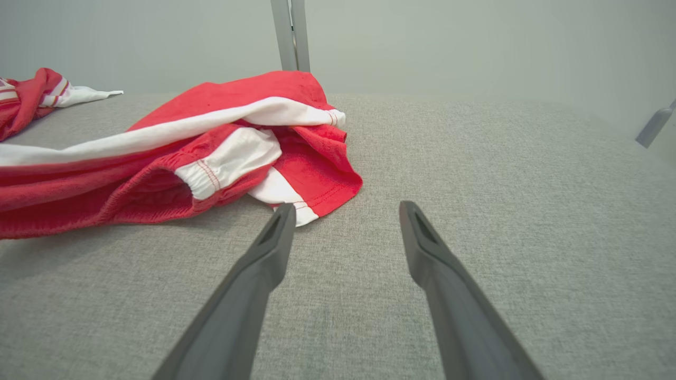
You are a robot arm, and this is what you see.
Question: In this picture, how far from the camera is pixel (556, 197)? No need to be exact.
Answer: 21 cm.

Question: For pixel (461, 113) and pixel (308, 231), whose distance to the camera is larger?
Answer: Pixel (461, 113).

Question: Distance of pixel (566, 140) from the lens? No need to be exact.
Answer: 28 cm.

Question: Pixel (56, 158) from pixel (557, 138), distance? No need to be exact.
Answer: 43 cm.

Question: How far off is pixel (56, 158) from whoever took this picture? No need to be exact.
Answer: 14 cm.

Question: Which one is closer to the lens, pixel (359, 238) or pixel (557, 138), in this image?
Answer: Pixel (359, 238).

